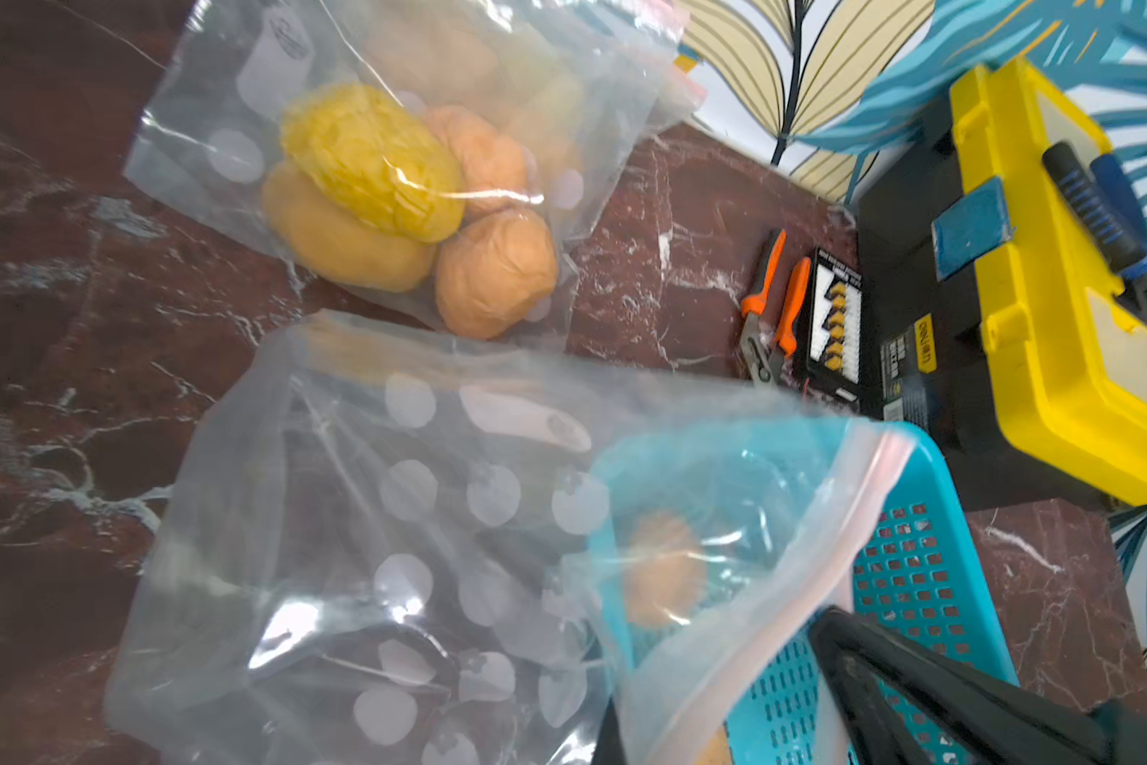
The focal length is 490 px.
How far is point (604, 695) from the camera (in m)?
0.232
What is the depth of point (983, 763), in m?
0.136
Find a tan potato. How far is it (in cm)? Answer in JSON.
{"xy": [349, 252], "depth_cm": 26.8}
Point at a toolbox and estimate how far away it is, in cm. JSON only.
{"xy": [1020, 357], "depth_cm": 32.8}
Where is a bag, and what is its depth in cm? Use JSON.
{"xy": [402, 143], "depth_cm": 23.2}
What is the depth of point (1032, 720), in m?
0.144
